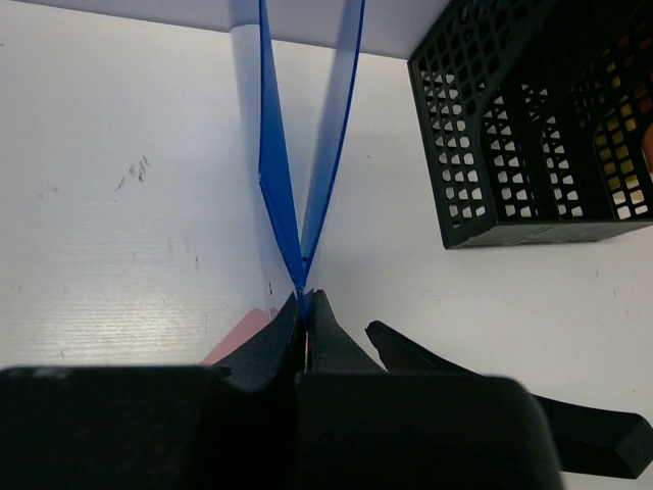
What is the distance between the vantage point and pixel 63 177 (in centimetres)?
35.6

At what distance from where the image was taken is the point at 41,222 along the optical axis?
13.42 inches

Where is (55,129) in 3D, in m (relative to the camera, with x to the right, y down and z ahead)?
(-0.248, -0.109, 0.364)

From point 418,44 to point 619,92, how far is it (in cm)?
25.5

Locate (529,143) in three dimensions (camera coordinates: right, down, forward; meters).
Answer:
(0.233, -0.119, 0.452)

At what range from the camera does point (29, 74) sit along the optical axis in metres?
0.369

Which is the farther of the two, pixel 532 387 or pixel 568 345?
pixel 568 345

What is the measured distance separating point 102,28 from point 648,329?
74.7cm

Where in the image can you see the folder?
(273,174)

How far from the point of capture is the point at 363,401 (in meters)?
0.032

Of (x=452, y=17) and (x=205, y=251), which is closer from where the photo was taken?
(x=205, y=251)

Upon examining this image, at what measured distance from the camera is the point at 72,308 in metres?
0.331

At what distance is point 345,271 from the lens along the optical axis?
1.361ft

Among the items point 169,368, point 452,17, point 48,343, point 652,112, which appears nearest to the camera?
point 169,368

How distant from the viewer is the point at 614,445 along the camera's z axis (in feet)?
0.384

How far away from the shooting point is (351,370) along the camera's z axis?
0.077 meters

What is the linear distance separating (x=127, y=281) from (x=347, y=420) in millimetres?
364

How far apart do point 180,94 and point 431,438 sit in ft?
1.460
